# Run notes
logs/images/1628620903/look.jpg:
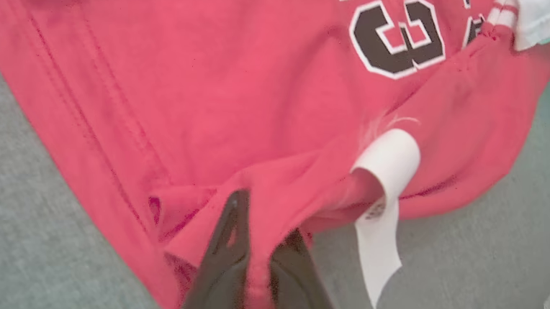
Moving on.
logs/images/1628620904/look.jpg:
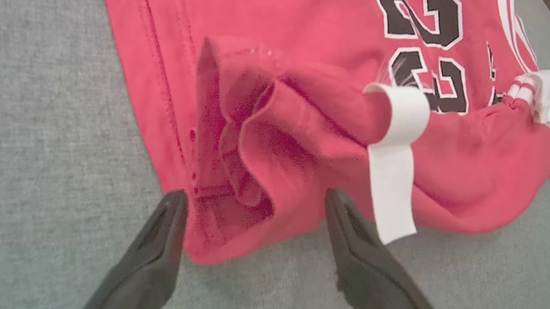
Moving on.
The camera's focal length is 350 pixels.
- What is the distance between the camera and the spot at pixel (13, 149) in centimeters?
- That's 10.6 cm.
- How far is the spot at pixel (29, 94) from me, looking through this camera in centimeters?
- Somewhere near 11.3 cm.
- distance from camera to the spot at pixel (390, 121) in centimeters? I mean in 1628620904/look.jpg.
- Close to 11.6 cm.
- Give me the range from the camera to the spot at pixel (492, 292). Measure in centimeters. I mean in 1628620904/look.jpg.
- 23.2 cm from the camera.
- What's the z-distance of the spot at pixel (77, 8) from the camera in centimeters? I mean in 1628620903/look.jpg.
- About 12.4 cm.
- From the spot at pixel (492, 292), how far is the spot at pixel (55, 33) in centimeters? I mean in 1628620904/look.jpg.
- roughly 28.2 cm
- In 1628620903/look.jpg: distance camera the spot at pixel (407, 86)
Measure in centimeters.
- The camera is 19.7 cm from the spot at pixel (407, 86).
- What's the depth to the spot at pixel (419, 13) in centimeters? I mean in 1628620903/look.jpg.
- About 22.0 cm.
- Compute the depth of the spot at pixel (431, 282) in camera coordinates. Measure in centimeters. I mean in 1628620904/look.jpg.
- Somewhere near 19.8 cm.
